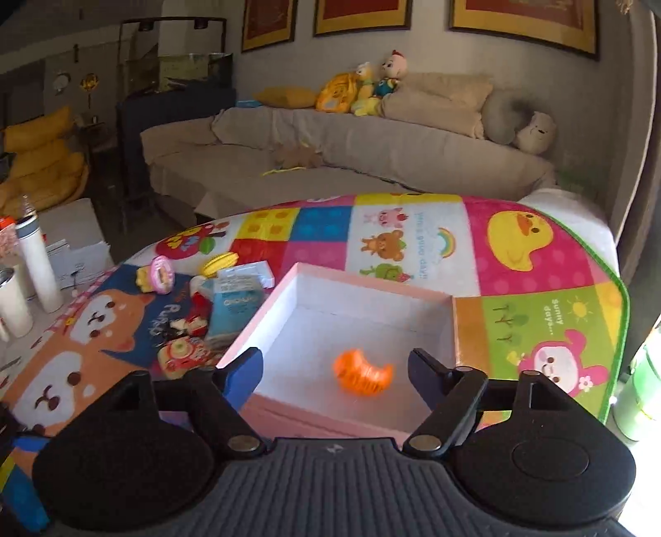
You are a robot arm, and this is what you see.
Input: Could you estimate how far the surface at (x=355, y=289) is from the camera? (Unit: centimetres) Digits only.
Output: 37.3
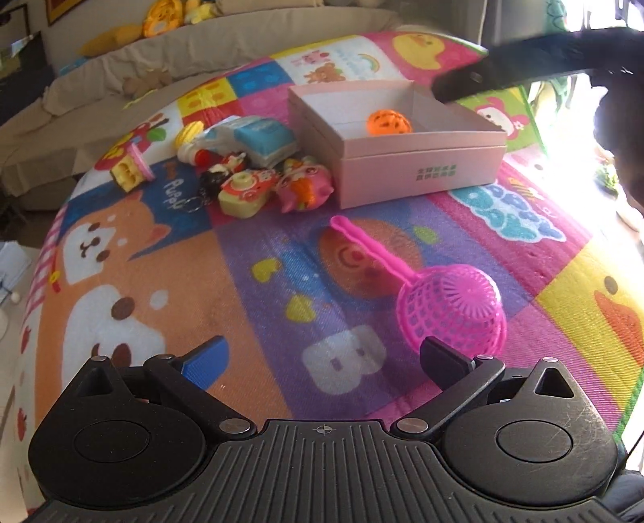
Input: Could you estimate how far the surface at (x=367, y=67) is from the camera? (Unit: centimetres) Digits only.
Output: 46.8
